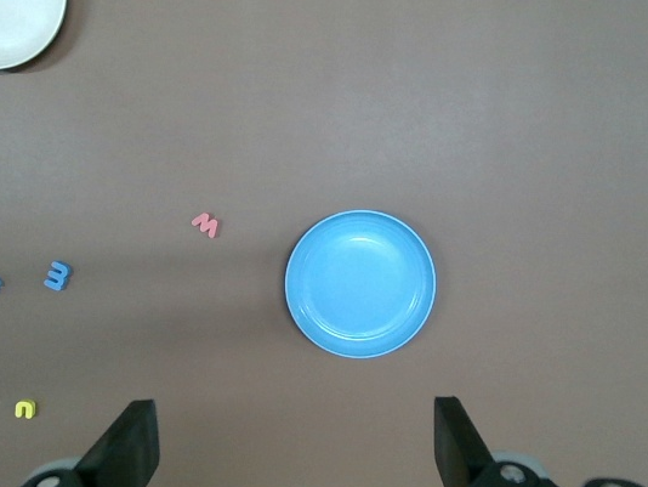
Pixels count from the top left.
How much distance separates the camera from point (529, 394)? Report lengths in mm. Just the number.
659

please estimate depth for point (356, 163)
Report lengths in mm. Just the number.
621

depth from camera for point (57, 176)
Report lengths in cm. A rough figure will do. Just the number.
63

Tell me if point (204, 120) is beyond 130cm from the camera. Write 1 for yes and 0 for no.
0

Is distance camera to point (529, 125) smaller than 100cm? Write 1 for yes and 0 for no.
1

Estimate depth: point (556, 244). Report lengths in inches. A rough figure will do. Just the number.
25

